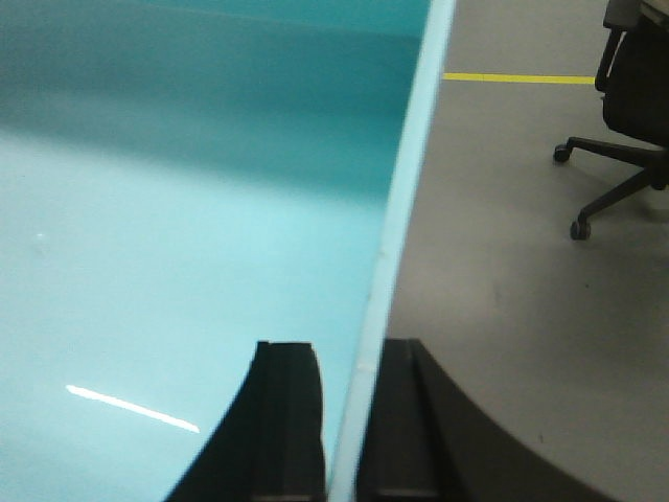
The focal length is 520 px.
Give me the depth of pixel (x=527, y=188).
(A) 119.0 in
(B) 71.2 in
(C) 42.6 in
B
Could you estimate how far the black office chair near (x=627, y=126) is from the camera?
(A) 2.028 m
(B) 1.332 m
B
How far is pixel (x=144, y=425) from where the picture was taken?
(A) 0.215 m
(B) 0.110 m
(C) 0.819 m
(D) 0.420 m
A
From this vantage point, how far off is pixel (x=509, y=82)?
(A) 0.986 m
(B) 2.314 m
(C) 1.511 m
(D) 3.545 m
B
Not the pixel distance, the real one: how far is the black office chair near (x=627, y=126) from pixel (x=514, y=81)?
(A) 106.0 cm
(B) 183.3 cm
A
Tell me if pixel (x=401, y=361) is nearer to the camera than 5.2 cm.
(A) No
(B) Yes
A
